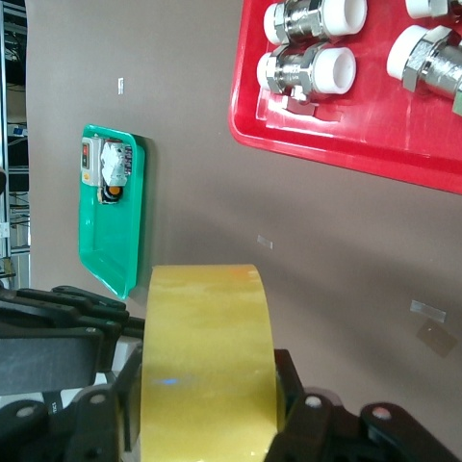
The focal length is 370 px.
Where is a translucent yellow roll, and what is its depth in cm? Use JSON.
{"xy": [209, 374], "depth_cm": 12.9}
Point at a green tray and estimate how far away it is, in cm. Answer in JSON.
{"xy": [108, 226], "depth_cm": 83.8}
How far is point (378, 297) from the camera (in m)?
0.38
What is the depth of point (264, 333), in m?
0.14
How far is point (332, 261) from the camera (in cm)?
41.4
